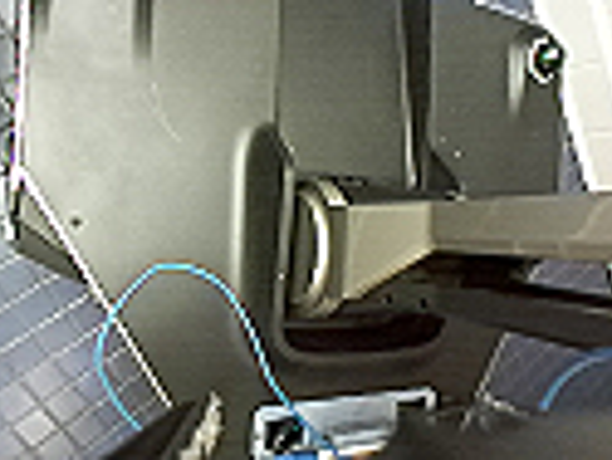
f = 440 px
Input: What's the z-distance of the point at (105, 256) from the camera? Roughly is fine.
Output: Around 35 centimetres.
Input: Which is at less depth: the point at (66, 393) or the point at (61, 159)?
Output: The point at (61, 159).
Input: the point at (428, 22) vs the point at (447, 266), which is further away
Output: The point at (428, 22).
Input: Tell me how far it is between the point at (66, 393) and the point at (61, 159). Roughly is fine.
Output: Around 45 centimetres.
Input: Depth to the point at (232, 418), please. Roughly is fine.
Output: Around 41 centimetres.
